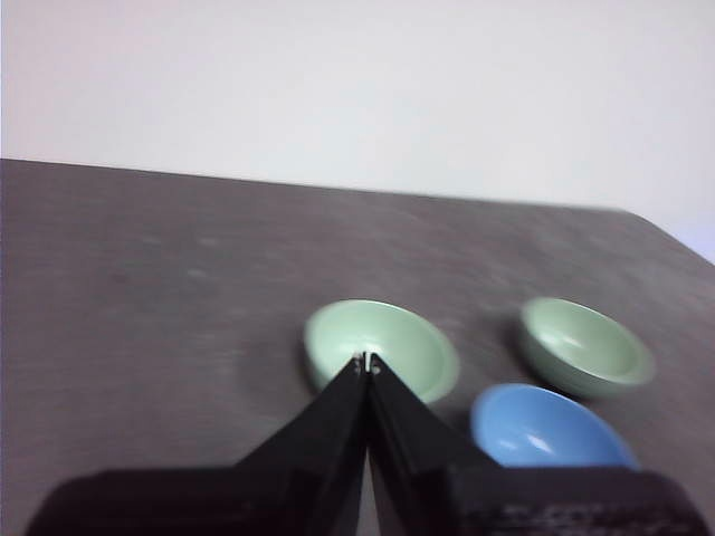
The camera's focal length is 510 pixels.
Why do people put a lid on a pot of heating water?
A lid keeps the heat in, so the water boils sooner.
Let me check the distance from the spot at pixel (612, 288) to the spot at pixel (511, 307). Report lengths in meters. Round it.
0.24 metres
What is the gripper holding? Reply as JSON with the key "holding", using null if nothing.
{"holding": null}
How far back from the lens is the spot at pixel (257, 176), in meters? Round it.
0.83 metres
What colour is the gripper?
The gripper is black.
Tell me the distance between the spot at pixel (320, 80) and the blue bowl at (547, 424). Report lengths in meters. Round it.
0.58 metres
How far is the blue bowl at (547, 424) from me, looking through this camera, in meters? Round it.
0.48 metres
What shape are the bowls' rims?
The bowls' rims are round.
